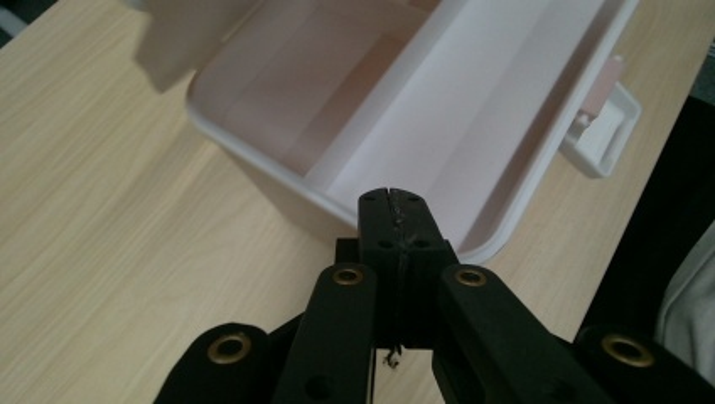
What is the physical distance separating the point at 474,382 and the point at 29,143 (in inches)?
17.10

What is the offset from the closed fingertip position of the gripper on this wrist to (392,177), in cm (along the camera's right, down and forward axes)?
(0.7, -1.9, 6.3)

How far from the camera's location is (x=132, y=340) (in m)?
0.263

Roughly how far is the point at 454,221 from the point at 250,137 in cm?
11.2

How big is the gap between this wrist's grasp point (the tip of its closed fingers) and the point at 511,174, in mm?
84

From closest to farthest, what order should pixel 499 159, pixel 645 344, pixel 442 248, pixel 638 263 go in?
pixel 645 344 → pixel 442 248 → pixel 499 159 → pixel 638 263

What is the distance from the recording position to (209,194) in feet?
0.992

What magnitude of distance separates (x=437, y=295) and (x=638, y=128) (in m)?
0.309

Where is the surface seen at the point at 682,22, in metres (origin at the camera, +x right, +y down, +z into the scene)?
(0.287, -0.159, 0.322)

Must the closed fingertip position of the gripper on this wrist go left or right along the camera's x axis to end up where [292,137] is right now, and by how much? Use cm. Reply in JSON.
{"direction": "left", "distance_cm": 4.3}

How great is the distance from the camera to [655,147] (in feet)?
0.925

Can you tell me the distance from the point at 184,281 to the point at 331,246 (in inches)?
4.52

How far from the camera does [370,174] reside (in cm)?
17.8

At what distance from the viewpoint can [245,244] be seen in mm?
284

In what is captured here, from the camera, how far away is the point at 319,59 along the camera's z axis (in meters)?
0.207

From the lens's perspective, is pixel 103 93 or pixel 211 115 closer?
pixel 211 115

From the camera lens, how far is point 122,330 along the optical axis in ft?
0.875

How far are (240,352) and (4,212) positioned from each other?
383mm

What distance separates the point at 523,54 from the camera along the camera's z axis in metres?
0.195

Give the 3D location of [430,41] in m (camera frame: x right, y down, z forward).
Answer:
(0.040, -0.089, 0.202)

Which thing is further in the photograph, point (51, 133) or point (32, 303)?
point (51, 133)

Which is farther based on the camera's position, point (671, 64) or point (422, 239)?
point (671, 64)

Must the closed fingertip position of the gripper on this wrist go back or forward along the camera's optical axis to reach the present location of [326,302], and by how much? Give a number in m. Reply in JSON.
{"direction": "back", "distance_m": 0.048}

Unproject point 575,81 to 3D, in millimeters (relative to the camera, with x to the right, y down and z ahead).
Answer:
(98, -54, 163)

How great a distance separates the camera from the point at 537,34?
0.653ft

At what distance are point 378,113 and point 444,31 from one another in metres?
0.064

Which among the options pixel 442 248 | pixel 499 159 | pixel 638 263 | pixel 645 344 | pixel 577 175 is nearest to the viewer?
pixel 645 344
